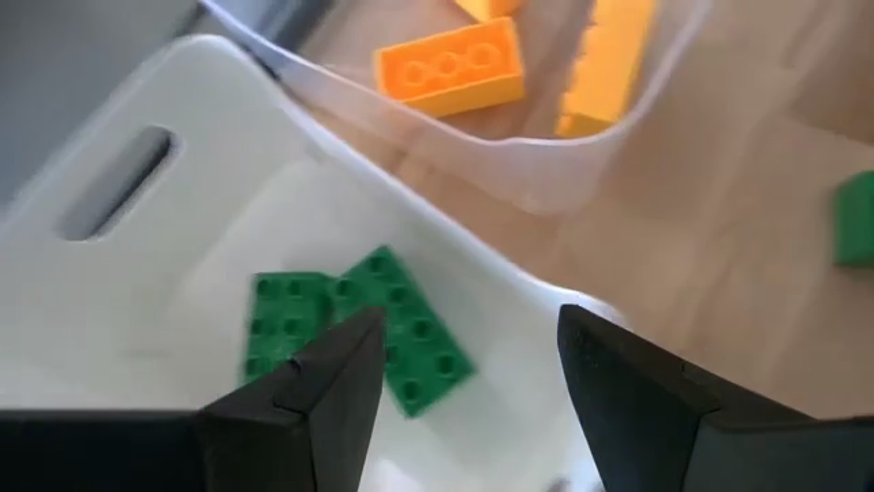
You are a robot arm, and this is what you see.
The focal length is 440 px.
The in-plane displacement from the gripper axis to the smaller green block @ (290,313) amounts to 73 mm to the left and 32 mm down.
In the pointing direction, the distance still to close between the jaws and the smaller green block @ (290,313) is 67 mm.
